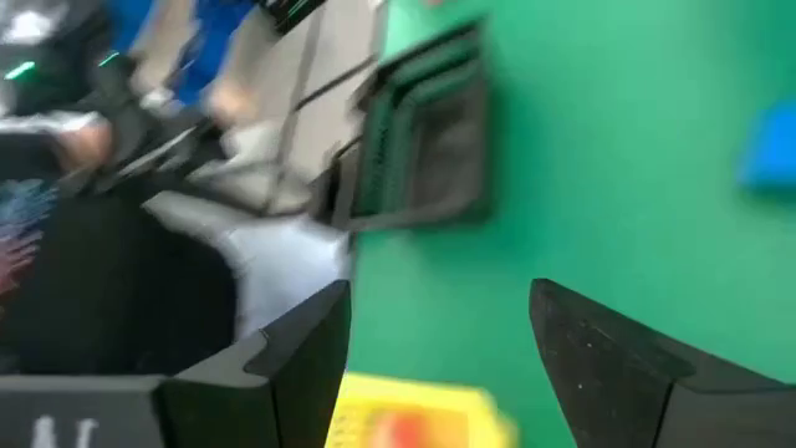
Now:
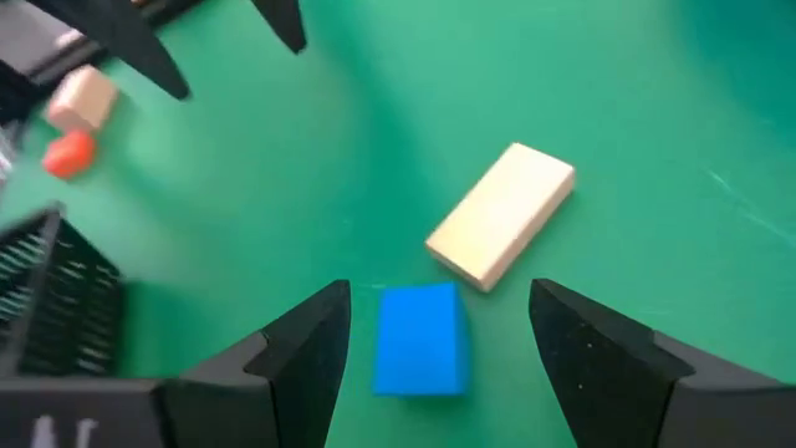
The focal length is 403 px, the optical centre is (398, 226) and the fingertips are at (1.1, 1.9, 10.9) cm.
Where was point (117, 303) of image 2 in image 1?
[492, 116]
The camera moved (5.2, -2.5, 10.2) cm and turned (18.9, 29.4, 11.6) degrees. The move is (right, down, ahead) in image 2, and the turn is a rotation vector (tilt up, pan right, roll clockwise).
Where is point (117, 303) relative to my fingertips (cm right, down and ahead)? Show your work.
In image 1: (492, 116)
Lens distortion: small
Without the rotation = (492, 116) rotated by (-18.9, -29.4, -11.6) degrees = (270, 258)
Parallax in x = 270 - 117 = 153 px
Pixels from centre = 270 - 398 = -128 px
Depth = (focal length × move right - pixels from centre × move ahead) / parallax = (403 × 5.2 - (-128) × 10.2) / 153 = (2095.6 - (-1305.6)) / 153 = 3401.2 / 153 = 22.2 cm
Right of the camera ≈ -15.7 cm
Down from the camera ≈ 4.3 cm
Offset = (right, down, depth) - fingertips = (-15.7, 4.3, 22.2) - (1.1, 1.9, 10.9) = (-16.8, 2.4, 11.3) cm
Between the fingers? no
